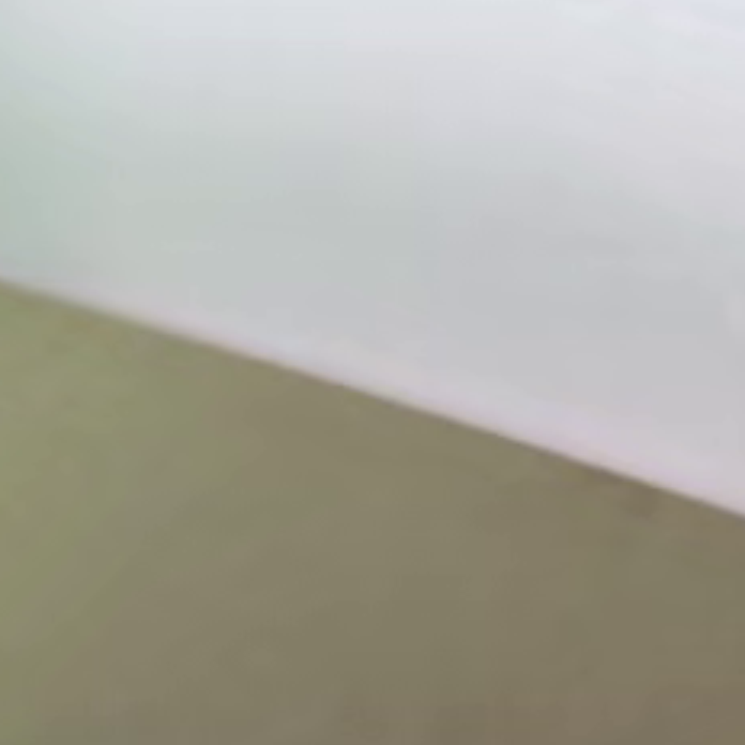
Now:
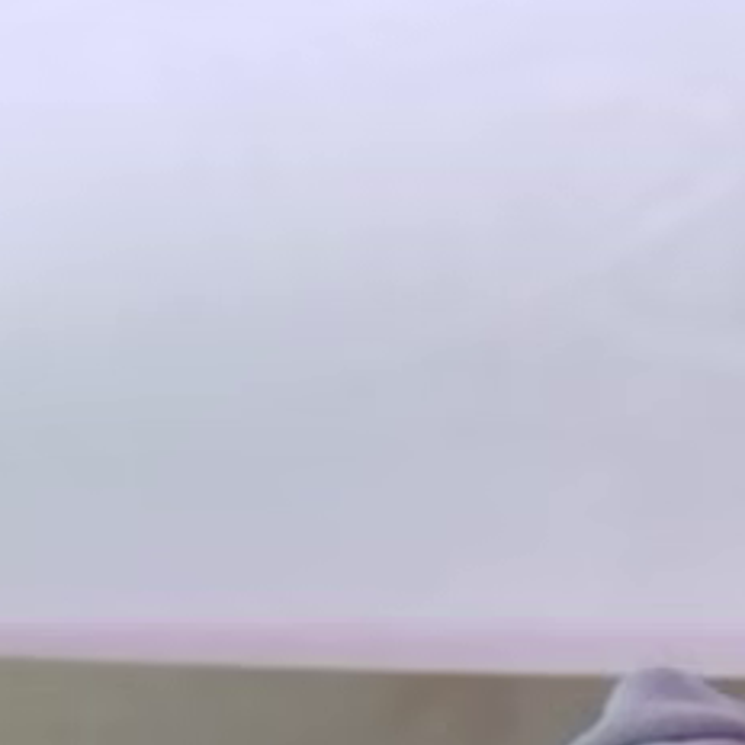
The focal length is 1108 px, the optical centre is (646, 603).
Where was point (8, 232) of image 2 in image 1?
[459, 100]
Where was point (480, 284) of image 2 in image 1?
[736, 240]
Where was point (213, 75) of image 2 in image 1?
[634, 69]
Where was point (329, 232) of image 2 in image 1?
[662, 179]
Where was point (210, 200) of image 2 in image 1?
[599, 134]
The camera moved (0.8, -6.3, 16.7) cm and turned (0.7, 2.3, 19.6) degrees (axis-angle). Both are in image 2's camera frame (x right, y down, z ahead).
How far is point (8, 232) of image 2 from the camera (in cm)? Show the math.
Same point in image 1: (459, 100)
Lens distortion: too large to triangulate
Depth: about 23.4 cm
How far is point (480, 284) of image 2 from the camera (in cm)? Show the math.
Same point in image 1: (736, 240)
Lens distortion: too large to triangulate
Depth: about 24.3 cm
